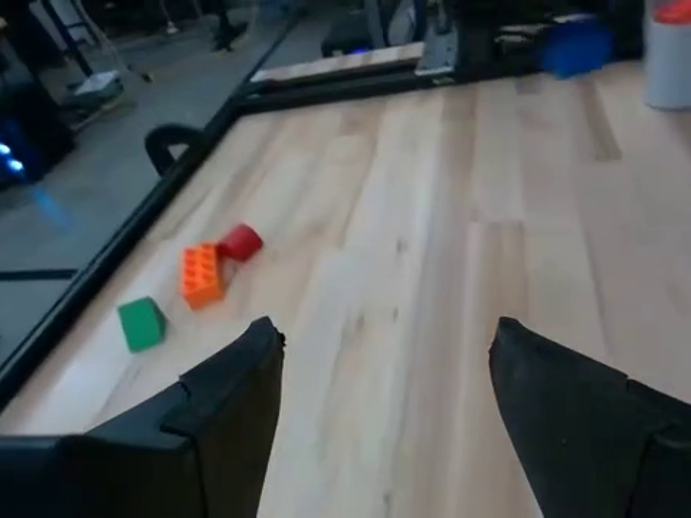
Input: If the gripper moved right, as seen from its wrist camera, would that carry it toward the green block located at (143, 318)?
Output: no
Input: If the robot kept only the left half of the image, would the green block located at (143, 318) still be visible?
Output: yes
